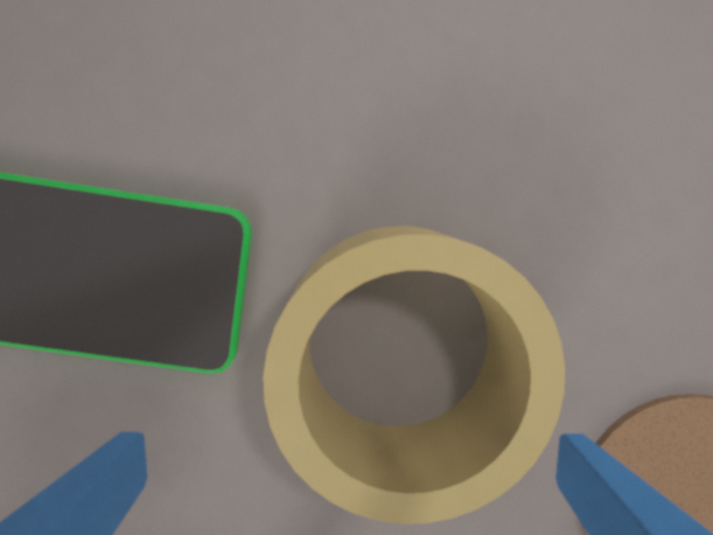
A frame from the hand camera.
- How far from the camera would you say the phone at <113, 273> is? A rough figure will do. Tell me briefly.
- About 0.19 meters.
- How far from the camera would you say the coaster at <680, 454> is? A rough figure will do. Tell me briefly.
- Maybe 0.21 meters.
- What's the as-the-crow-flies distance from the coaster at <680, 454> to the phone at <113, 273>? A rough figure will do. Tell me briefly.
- Approximately 0.25 meters.
